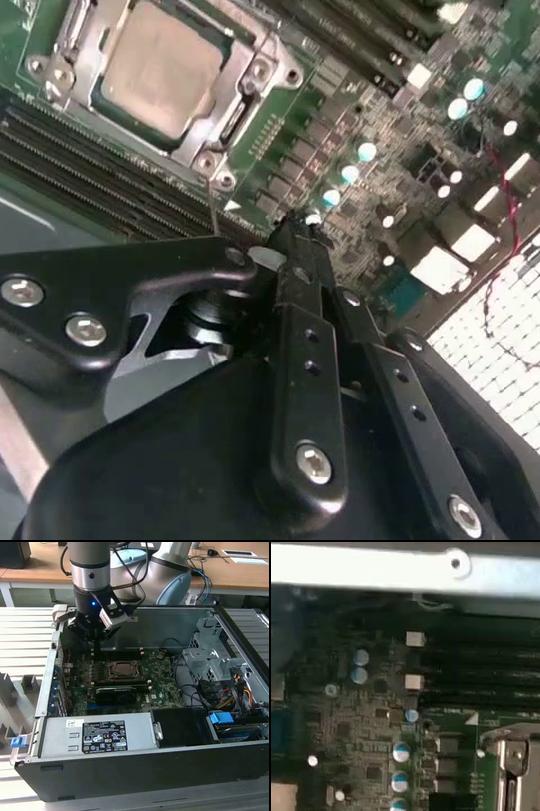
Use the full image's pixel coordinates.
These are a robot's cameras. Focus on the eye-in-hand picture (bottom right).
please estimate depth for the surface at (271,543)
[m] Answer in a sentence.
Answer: The surface at (271,543) is at a depth of 0.076 m.
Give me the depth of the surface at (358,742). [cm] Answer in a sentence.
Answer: The camera sees the surface at (358,742) at a depth of 22.9 cm.
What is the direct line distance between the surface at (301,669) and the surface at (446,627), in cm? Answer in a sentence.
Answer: A straight line from the surface at (301,669) to the surface at (446,627) would be 7.7 cm long.
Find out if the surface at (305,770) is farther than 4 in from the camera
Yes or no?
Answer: Yes.
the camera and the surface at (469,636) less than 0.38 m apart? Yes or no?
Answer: Yes.
